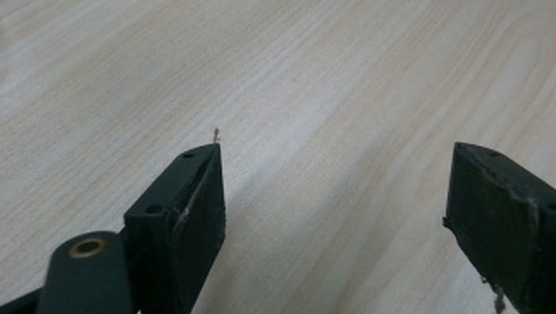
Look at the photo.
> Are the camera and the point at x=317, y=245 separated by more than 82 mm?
Yes
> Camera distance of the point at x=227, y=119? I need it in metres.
0.132
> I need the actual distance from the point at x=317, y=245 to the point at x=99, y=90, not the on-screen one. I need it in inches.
3.6
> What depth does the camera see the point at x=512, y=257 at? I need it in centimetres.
7.0
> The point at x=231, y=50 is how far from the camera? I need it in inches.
5.6
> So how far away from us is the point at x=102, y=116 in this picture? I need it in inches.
5.1
